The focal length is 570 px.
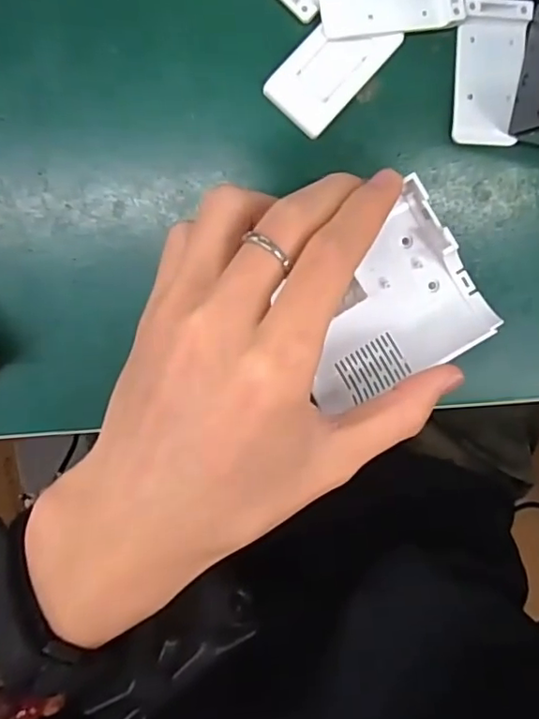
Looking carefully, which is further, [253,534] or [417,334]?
[417,334]

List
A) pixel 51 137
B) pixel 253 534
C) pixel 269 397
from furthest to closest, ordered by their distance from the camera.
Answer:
pixel 51 137 → pixel 253 534 → pixel 269 397

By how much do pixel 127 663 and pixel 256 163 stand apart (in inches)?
7.32

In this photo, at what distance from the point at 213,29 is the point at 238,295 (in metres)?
0.12

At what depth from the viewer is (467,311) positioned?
0.707ft

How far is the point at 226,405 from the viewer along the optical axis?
0.17m

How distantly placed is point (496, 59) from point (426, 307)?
10.4cm

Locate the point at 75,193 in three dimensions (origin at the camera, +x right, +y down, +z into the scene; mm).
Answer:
(-76, -66, 227)

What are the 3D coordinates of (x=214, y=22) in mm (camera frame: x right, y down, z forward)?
(-22, -131, 208)

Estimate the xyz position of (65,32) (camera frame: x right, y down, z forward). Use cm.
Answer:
(-7.8, -12.5, 21.0)

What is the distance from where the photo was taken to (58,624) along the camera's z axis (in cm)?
20.3

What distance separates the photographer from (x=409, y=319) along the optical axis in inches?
8.88

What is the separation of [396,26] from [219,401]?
0.516 feet

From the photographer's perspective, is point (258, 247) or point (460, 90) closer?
point (258, 247)

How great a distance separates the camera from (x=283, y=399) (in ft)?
0.55

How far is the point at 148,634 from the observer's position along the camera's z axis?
0.719 feet

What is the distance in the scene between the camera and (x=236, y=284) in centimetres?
17.5

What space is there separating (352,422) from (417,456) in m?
0.19

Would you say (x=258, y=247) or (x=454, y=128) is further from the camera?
(x=454, y=128)

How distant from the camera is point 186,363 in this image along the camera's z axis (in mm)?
175

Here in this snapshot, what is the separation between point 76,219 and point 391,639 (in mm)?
222

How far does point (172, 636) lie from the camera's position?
22.0cm

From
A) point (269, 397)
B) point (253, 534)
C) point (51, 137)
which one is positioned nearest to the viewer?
point (269, 397)
